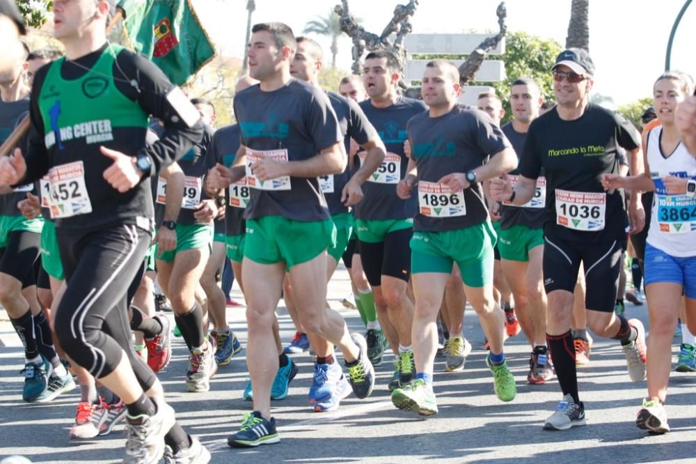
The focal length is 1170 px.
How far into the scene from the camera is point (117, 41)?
11.3 m

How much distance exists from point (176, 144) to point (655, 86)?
4.04 meters

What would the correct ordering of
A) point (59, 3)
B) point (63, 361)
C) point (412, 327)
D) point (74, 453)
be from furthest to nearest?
point (63, 361)
point (412, 327)
point (74, 453)
point (59, 3)

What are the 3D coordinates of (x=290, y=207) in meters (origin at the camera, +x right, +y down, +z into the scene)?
(-0.33, -0.14, 6.77)

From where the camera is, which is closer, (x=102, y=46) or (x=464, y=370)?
(x=102, y=46)

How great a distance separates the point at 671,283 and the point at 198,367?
11.4 feet

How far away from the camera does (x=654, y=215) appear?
6859mm

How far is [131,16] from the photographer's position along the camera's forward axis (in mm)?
9359

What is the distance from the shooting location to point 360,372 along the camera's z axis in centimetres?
770

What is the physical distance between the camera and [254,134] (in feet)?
22.4

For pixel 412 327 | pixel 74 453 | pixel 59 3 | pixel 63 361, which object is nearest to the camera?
pixel 59 3

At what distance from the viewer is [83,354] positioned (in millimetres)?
5082

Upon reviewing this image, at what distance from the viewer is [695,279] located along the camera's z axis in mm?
6582

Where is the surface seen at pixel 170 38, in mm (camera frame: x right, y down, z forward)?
(-1493, -1628, 9844)

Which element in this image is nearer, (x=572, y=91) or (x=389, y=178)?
(x=572, y=91)

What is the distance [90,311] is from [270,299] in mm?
1628

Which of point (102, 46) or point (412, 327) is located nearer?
point (102, 46)

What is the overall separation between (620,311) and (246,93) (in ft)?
21.3

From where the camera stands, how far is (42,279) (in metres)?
7.97

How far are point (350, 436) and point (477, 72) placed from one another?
2136 cm

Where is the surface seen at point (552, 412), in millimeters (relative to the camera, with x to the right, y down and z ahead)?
(1303, 1147, 7449)

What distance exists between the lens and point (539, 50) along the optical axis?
45906mm

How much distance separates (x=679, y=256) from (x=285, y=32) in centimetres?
261
